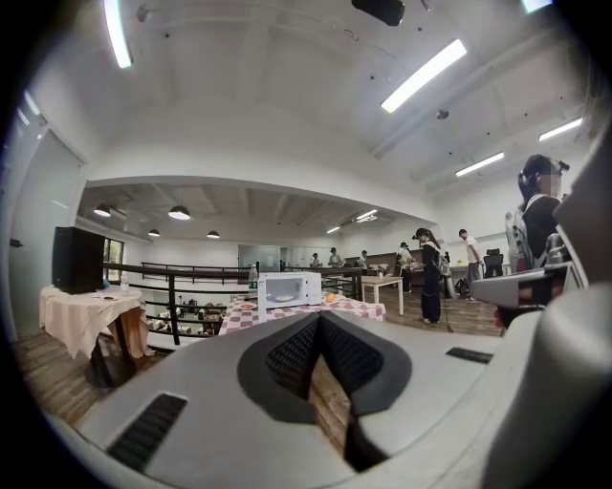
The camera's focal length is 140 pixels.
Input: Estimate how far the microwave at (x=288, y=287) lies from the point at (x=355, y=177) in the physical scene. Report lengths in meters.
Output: 2.31 metres
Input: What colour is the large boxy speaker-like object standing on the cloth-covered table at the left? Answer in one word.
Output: Black
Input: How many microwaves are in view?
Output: There is one microwave.
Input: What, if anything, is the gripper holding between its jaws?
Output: The gripper isn't holding anything.
